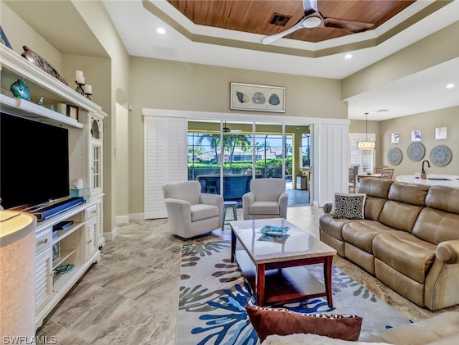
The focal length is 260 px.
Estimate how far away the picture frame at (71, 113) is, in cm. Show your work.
Edge pixels: (66, 104), (78, 120)
Physical size ≈ 21.6 cm
Apparent size = sqrt((78 - 66)^2 + (120 - 104)^2) = 20 px
Distance from the camera = focal length * physical size / apparent size = 260 * 21.6 / 20 = 280.8 cm
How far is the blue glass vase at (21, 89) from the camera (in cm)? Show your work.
Edge pixels: (14, 81), (29, 101)
Physical size ≈ 18.8 cm
Apparent size = sqrt((29 - 14)^2 + (101 - 81)^2) = 25 px
Distance from the camera = focal length * physical size / apparent size = 260 * 18.8 / 25 = 195.5 cm
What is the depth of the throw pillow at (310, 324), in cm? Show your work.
Edge pixels: (249, 320), (360, 331)
Physical size ≈ 35.4 cm
Apparent size = sqrt((360 - 249)^2 + (331 - 320)^2) = 112 px
Distance from the camera = focal length * physical size / apparent size = 260 * 35.4 / 112 = 82.2 cm
